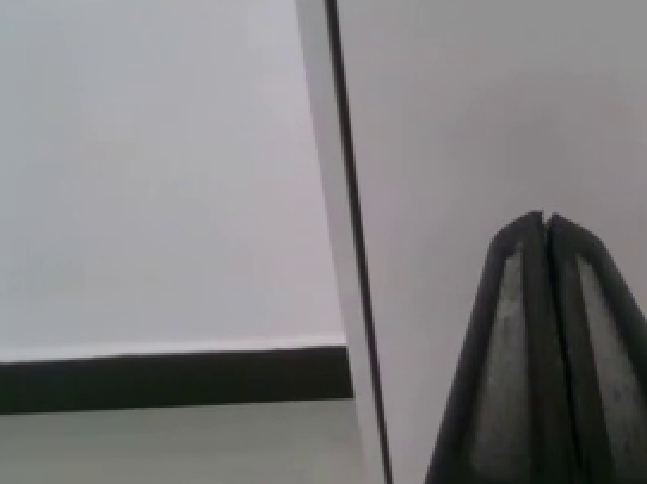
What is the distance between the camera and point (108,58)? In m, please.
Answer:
roughly 0.608 metres
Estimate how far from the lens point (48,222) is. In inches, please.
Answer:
roughly 28.1 inches
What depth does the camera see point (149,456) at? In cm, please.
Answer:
roughly 80.5 centimetres
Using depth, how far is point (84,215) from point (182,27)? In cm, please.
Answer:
roughly 20.3 centimetres
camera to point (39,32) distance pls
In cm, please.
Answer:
roughly 60.1 centimetres
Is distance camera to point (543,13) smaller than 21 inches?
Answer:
yep
